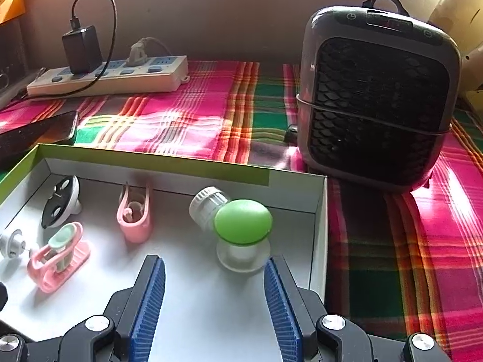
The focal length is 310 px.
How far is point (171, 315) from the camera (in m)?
0.16
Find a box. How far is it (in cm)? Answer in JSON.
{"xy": [215, 358], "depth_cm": 14.3}
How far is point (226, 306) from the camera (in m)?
0.17
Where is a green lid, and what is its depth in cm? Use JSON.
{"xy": [243, 222], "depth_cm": 17.0}
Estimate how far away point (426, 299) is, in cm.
15.0
